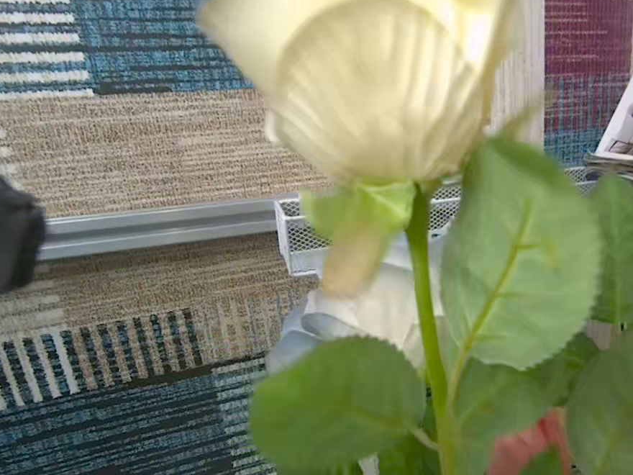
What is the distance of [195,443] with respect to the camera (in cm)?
56.7

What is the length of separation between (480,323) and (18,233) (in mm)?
109

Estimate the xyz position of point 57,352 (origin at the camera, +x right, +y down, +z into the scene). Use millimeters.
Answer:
(-237, 108, 536)

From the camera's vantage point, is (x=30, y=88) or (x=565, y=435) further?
(x=30, y=88)

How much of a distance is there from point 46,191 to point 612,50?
63.0 cm

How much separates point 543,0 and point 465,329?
0.55 metres

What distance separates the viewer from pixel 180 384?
1.823 feet

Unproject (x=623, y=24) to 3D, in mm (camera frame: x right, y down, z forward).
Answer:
(383, -250, 566)

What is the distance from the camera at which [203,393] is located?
561 millimetres

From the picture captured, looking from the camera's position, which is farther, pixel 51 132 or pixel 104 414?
pixel 104 414

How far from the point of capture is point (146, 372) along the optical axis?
549 millimetres

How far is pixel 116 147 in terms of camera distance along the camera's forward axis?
20.30 inches

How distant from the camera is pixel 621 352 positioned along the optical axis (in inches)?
5.95

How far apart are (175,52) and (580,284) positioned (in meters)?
0.47

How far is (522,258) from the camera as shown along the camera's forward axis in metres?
0.12

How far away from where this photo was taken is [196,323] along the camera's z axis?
0.55m

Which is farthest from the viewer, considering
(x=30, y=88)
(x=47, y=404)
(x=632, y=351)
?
(x=47, y=404)

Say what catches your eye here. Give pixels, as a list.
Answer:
- pink tulip [527, 443]
